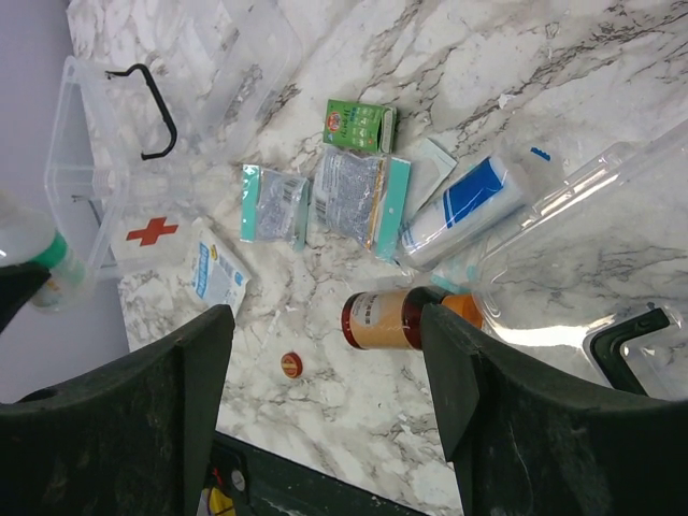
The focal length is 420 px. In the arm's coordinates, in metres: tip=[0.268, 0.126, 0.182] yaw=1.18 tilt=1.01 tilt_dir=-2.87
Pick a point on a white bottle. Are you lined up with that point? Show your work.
White bottle: at (29, 237)
Where the gripper would land if lowered straight down: (514, 259)
Offset right in the image ≈ -0.213 m
Offset up in the image ≈ 0.016 m
Image right, in the arm's axes = (cos(yaw), sin(yaw)) = (cos(1.18), sin(1.18)) = (0.381, 0.925)
Image up, in the arm's axes = (-sin(yaw), cos(yaw)) = (-0.925, 0.381)
Move = offset right * image right + offset up * image up = -0.213 * (0.381, 0.925) + 0.016 * (-0.925, 0.381) = (-0.096, -0.191) m
New position = tip + move = (0.268, 0.126) + (-0.096, -0.191) = (0.172, -0.065) m
Distance to move = sqrt((-0.096)^2 + (-0.191)^2) = 0.214 m
Lined up (within 0.02 m)? 0.214 >= 0.02, so no
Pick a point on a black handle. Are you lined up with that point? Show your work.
Black handle: at (166, 112)
Where the gripper would land if lowered straight down: (514, 259)
Offset right in the image ≈ -0.316 m
Offset up in the image ≈ 0.122 m
Image right, in the arm's axes = (cos(yaw), sin(yaw)) = (cos(1.18), sin(1.18)) = (0.381, 0.925)
Image up, in the arm's axes = (-sin(yaw), cos(yaw)) = (-0.925, 0.381)
Move = offset right * image right + offset up * image up = -0.316 * (0.381, 0.925) + 0.122 * (-0.925, 0.381) = (-0.233, -0.246) m
New position = tip + move = (0.268, 0.126) + (-0.233, -0.246) = (0.035, -0.120) m
Distance to move = sqrt((-0.233)^2 + (-0.246)^2) = 0.339 m
Lined up (within 0.02 m)? 0.339 >= 0.02, so no
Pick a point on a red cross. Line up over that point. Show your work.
Red cross: at (148, 235)
Where the gripper would land if lowered straight down: (514, 259)
Offset right in the image ≈ -0.367 m
Offset up in the image ≈ -0.003 m
Image right, in the arm's axes = (cos(yaw), sin(yaw)) = (cos(1.18), sin(1.18)) = (0.381, 0.925)
Image up, in the arm's axes = (-sin(yaw), cos(yaw)) = (-0.925, 0.381)
Move = offset right * image right + offset up * image up = -0.367 * (0.381, 0.925) + (-0.003) * (-0.925, 0.381) = (-0.137, -0.341) m
New position = tip + move = (0.268, 0.126) + (-0.137, -0.341) = (0.131, -0.215) m
Distance to move = sqrt((-0.137)^2 + (-0.341)^2) = 0.367 m
Lined up before moving (within 0.02 m)? 0.367 >= 0.02, so no
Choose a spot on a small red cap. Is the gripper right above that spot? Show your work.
Small red cap: at (292, 366)
Where the gripper would land if lowered straight down: (514, 259)
Offset right in the image ≈ -0.217 m
Offset up in the image ≈ -0.132 m
Image right, in the arm's axes = (cos(yaw), sin(yaw)) = (cos(1.18), sin(1.18)) = (0.381, 0.925)
Image up, in the arm's axes = (-sin(yaw), cos(yaw)) = (-0.925, 0.381)
Move = offset right * image right + offset up * image up = -0.217 * (0.381, 0.925) + (-0.132) * (-0.925, 0.381) = (0.039, -0.251) m
New position = tip + move = (0.268, 0.126) + (0.039, -0.251) = (0.307, -0.125) m
Distance to move = sqrt(0.039^2 + (-0.251)^2) = 0.254 m
Lined up (within 0.02 m)? 0.254 >= 0.02, so no
